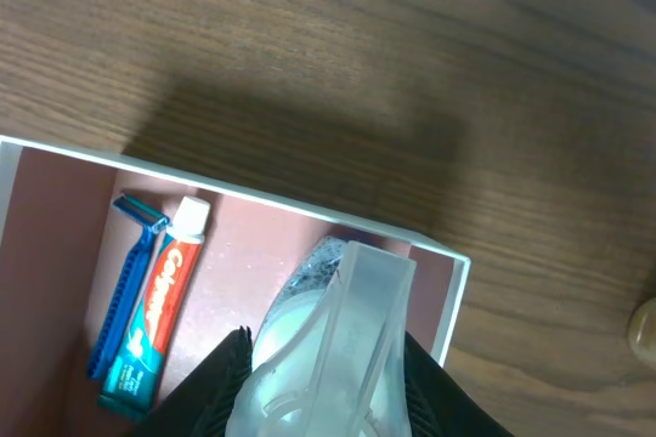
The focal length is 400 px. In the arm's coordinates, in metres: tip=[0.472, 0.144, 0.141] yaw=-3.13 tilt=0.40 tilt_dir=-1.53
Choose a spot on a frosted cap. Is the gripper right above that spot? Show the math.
Frosted cap: at (188, 222)
Spot straight below the gripper: (317, 361)
Gap right in the image ~ -0.076 m
Gap up in the image ~ 0.029 m
Image right, in the arm's axes = (cos(yaw), sin(yaw)) = (cos(-3.13), sin(-3.13)) = (-1.000, -0.012)
Image up, in the arm's axes = (-sin(yaw), cos(yaw)) = (0.012, -1.000)
Move = gap right * image right + gap up * image up = -0.076 * (-1.000, -0.012) + 0.029 * (0.012, -1.000) = (0.076, -0.028) m
Goal = tip + move = (0.472, 0.144) + (0.076, -0.028) = (0.548, 0.116) m
Length of the move = sqrt(0.076**2 + (-0.028)**2) = 0.081 m
Lined up (within 0.02 m)? 0.081 >= 0.02, so no
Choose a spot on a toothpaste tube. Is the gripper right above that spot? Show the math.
Toothpaste tube: at (125, 396)
Spot straight below the gripper: (317, 361)
Gap right in the image ~ -0.121 m
Gap up in the image ~ -0.079 m
Image right, in the arm's axes = (cos(yaw), sin(yaw)) = (cos(-3.13), sin(-3.13)) = (-1.000, -0.012)
Image up, in the arm's axes = (-sin(yaw), cos(yaw)) = (0.012, -1.000)
Move = gap right * image right + gap up * image up = -0.121 * (-1.000, -0.012) + (-0.079) * (0.012, -1.000) = (0.120, 0.080) m
Goal = tip + move = (0.472, 0.144) + (0.120, 0.080) = (0.592, 0.224) m
Length of the move = sqrt(0.120**2 + 0.080**2) = 0.144 m
Lined up (within 0.02 m)? 0.144 >= 0.02, so no
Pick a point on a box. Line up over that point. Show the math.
Box: at (52, 238)
Spot straight below the gripper: (317, 361)
Gap right in the image ~ -0.133 m
Gap up in the image ~ 0.022 m
Image right, in the arm's axes = (cos(yaw), sin(yaw)) = (cos(-3.13), sin(-3.13)) = (-1.000, -0.012)
Image up, in the arm's axes = (-sin(yaw), cos(yaw)) = (0.012, -1.000)
Move = gap right * image right + gap up * image up = -0.133 * (-1.000, -0.012) + 0.022 * (0.012, -1.000) = (0.133, -0.020) m
Goal = tip + move = (0.472, 0.144) + (0.133, -0.020) = (0.605, 0.124) m
Length of the move = sqrt(0.133**2 + (-0.020)**2) = 0.134 m
Lined up before moving (within 0.02 m)? 0.134 >= 0.02, so no
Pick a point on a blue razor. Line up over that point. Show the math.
Blue razor: at (153, 220)
Spot straight below the gripper: (317, 361)
Gap right in the image ~ -0.096 m
Gap up in the image ~ 0.030 m
Image right, in the arm's axes = (cos(yaw), sin(yaw)) = (cos(-3.13), sin(-3.13)) = (-1.000, -0.012)
Image up, in the arm's axes = (-sin(yaw), cos(yaw)) = (0.012, -1.000)
Move = gap right * image right + gap up * image up = -0.096 * (-1.000, -0.012) + 0.030 * (0.012, -1.000) = (0.096, -0.029) m
Goal = tip + move = (0.472, 0.144) + (0.096, -0.029) = (0.568, 0.115) m
Length of the move = sqrt(0.096**2 + (-0.029)**2) = 0.100 m
Lined up before moving (within 0.02 m)? 0.100 >= 0.02, so no
